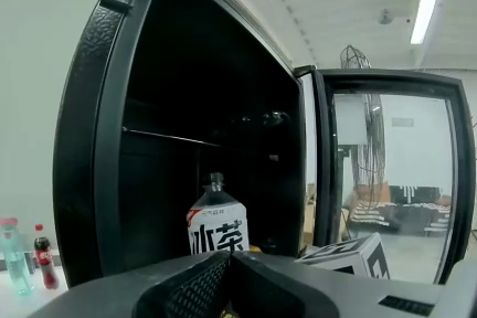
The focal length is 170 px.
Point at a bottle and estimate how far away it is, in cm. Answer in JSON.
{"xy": [215, 219], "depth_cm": 19.6}
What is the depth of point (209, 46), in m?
0.215
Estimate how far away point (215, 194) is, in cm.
22.5
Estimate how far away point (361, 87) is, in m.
0.277
